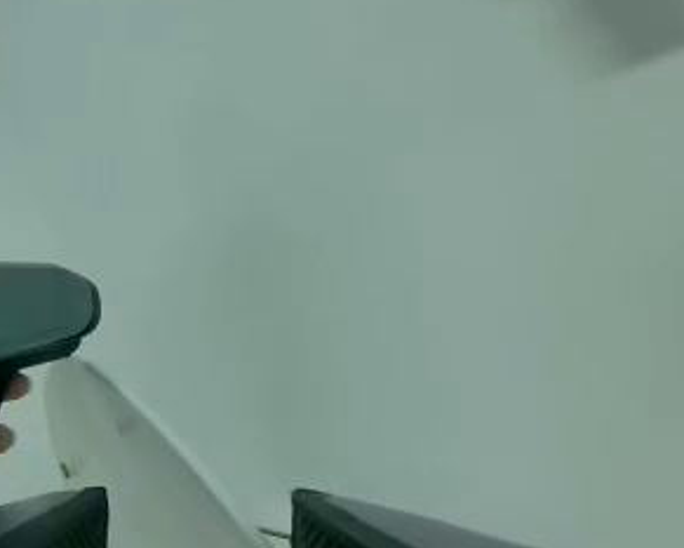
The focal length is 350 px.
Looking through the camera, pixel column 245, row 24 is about 376 millimetres away.
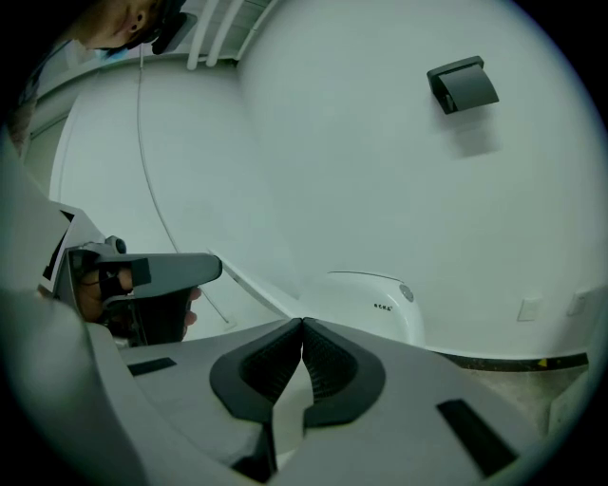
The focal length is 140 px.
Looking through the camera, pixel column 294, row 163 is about 746 millimetres away.
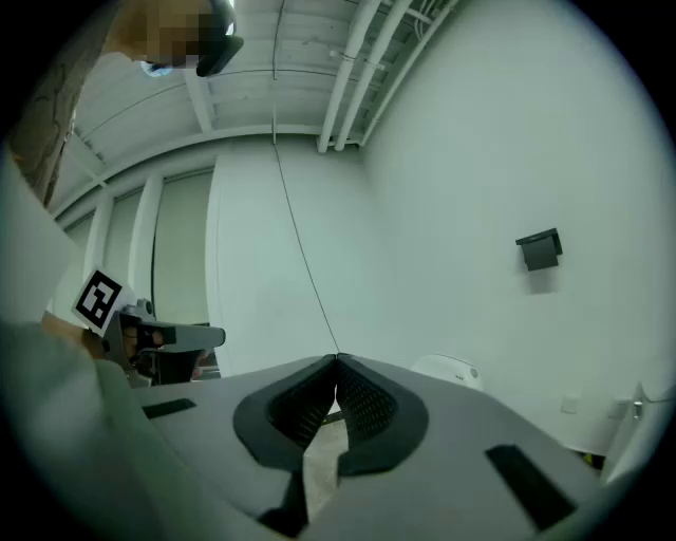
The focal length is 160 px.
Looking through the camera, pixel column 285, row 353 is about 1047 millimetres away.
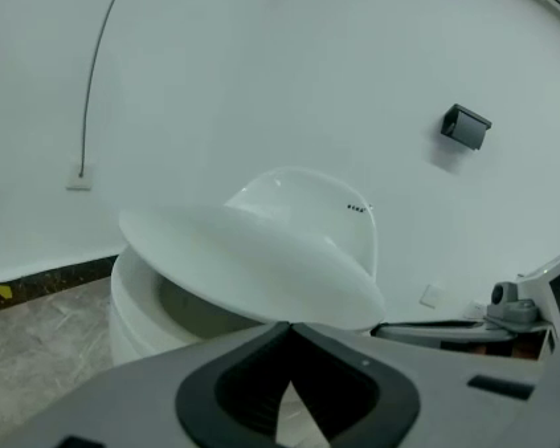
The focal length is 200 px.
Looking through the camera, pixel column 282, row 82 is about 851 millimetres away.
